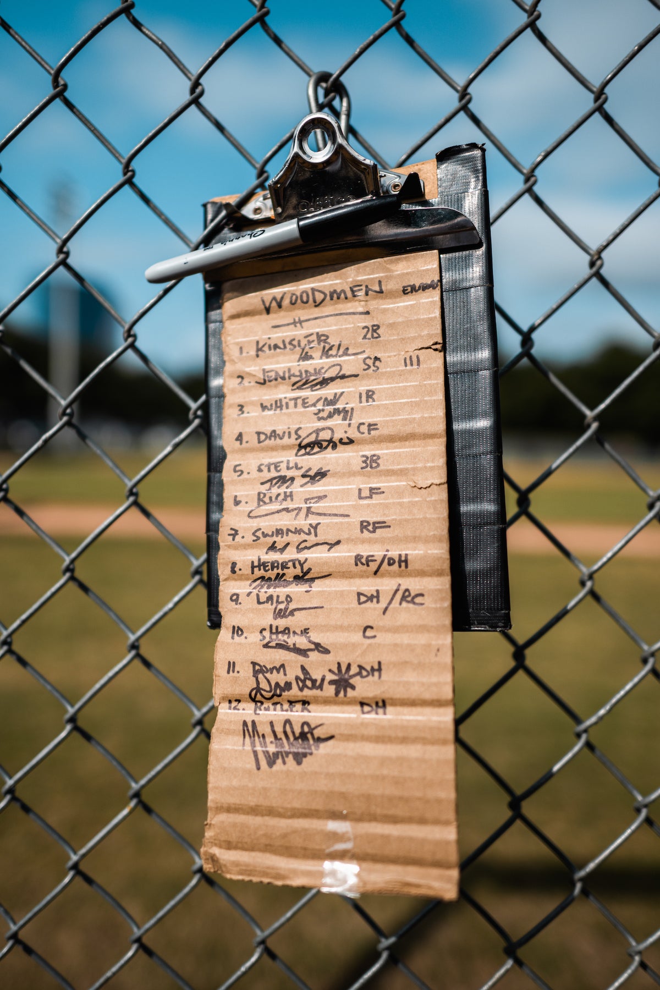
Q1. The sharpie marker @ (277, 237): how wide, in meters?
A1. Around 0.012 metres.

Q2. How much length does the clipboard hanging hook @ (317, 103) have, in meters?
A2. Around 0.039 metres.

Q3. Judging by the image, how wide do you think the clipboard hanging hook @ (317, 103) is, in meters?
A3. Around 0.020 metres.

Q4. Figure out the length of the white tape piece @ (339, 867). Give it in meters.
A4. Around 0.034 metres.

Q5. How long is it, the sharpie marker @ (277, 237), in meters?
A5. Around 0.128 metres.

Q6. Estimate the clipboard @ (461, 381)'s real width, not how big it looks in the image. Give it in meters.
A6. Around 0.138 metres.

